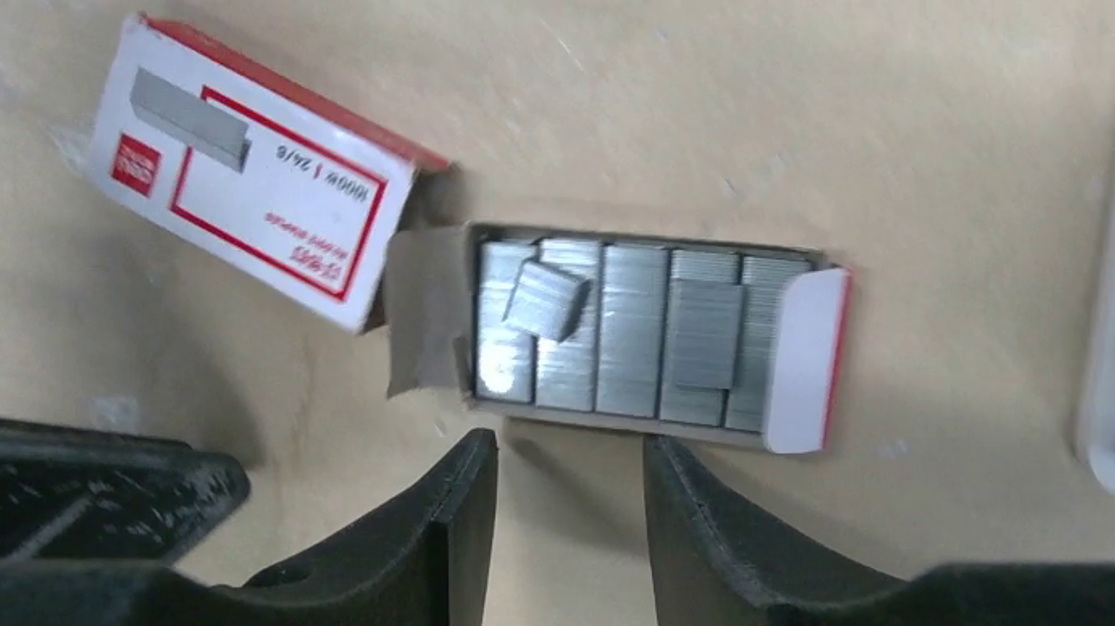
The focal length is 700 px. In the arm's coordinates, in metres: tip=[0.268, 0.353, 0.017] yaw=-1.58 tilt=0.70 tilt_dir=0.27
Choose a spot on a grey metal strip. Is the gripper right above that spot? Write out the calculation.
Grey metal strip: at (194, 121)
Going straight down, the gripper lands at: (576, 433)
Error right in the image ≈ -0.074 m
Error up in the image ≈ 0.066 m
Image right, in the arm's axes = (cos(yaw), sin(yaw)) = (cos(-1.58), sin(-1.58)) = (-0.009, -1.000)
Image up, in the arm's axes = (-sin(yaw), cos(yaw)) = (1.000, -0.009)
Move = error right · image right + error up · image up = -0.074 · (-0.009, -1.000) + 0.066 · (1.000, -0.009) = (0.067, 0.073) m
Goal = tip + move = (0.268, 0.353) + (0.067, 0.073) = (0.335, 0.426) m
Length of the move = √(0.067² + 0.073²) = 0.099 m
Lined up (within 0.02 m)? 0.099 ≥ 0.02, so no
